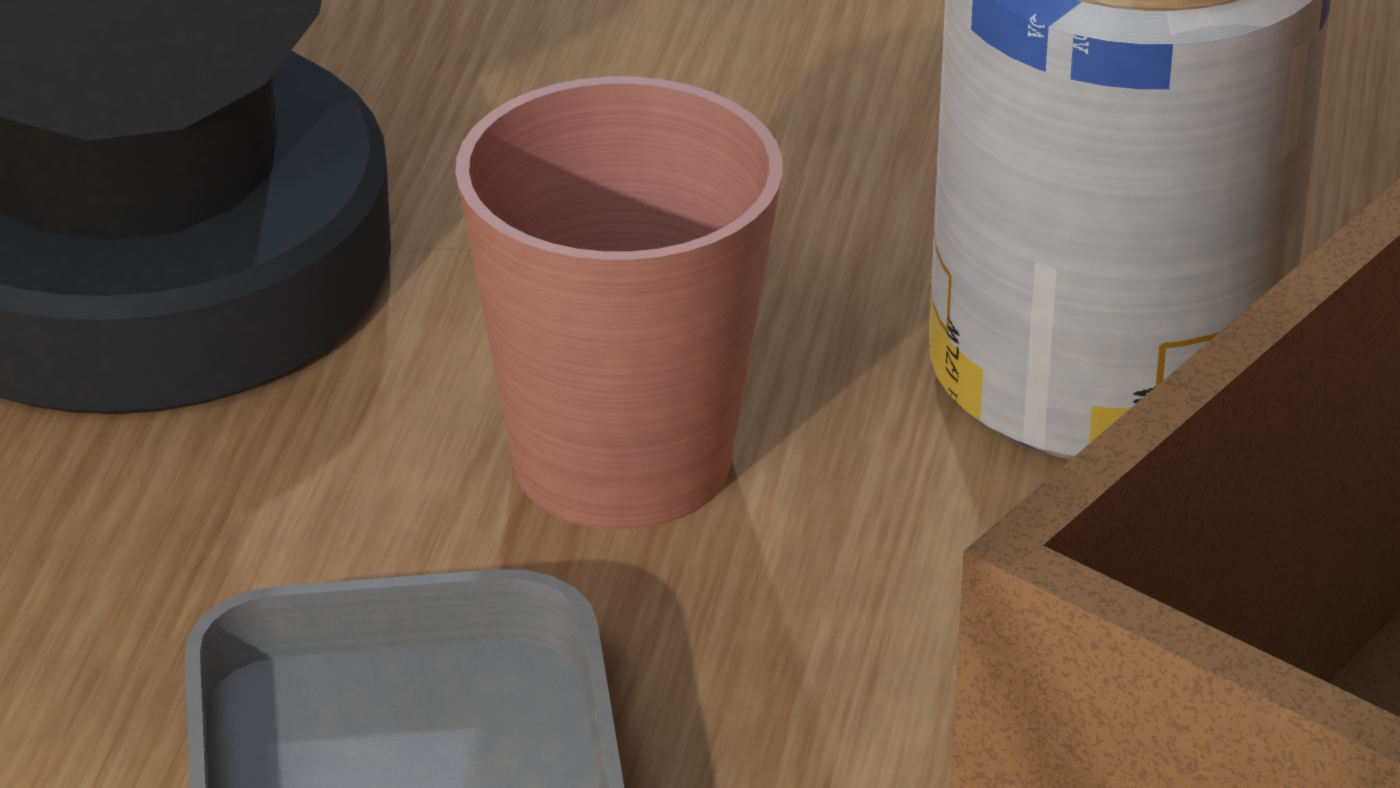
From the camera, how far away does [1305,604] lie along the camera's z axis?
0.86 meters

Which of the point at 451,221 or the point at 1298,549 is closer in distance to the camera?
the point at 1298,549

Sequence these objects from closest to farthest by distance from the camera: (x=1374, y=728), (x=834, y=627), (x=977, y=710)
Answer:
(x=1374, y=728) → (x=977, y=710) → (x=834, y=627)

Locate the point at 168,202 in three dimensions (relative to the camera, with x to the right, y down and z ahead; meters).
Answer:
(-0.127, -0.046, 0.963)

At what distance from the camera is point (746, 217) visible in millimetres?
888

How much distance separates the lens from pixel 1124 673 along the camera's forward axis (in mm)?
728

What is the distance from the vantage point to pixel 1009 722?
2.478ft

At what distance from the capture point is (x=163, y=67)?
0.92 metres

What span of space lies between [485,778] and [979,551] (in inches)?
6.50

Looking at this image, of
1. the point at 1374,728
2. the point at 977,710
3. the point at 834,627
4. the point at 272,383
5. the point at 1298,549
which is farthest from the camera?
the point at 272,383

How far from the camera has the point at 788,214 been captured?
3.402 feet

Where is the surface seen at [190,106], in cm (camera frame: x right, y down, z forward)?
(-11.7, -6.6, 92.9)

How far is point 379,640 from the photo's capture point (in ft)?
2.93

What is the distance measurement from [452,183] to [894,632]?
20.8 centimetres

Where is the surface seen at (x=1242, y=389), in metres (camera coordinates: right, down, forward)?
(0.106, -0.001, 0.788)

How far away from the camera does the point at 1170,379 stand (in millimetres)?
782

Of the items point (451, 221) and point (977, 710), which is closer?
point (977, 710)

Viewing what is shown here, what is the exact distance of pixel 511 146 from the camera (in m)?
0.93

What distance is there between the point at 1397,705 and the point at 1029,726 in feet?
0.52

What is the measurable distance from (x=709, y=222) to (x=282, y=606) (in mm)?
139

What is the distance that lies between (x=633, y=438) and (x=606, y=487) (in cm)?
1.7

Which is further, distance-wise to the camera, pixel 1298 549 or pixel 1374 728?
pixel 1298 549

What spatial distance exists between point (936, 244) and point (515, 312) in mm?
115
